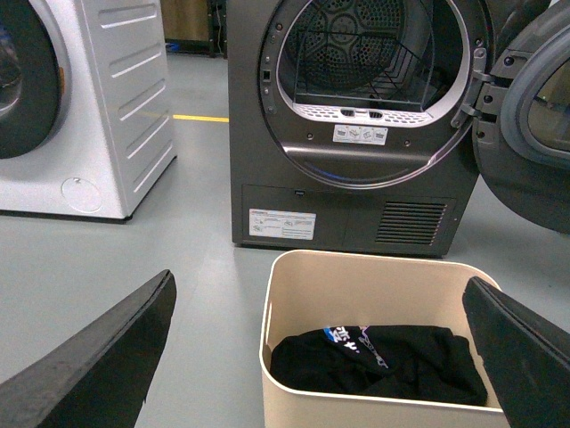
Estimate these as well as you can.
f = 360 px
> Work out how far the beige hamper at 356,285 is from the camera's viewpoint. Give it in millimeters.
632 mm.
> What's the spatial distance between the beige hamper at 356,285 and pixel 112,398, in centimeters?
Straight line: 59.1 cm.
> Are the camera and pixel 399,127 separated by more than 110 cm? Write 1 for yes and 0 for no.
0
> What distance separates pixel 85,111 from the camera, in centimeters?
89.8 cm from the camera.
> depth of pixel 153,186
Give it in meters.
The depth is 1.318 m.
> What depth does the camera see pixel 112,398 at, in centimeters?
Close to 7.0 cm.
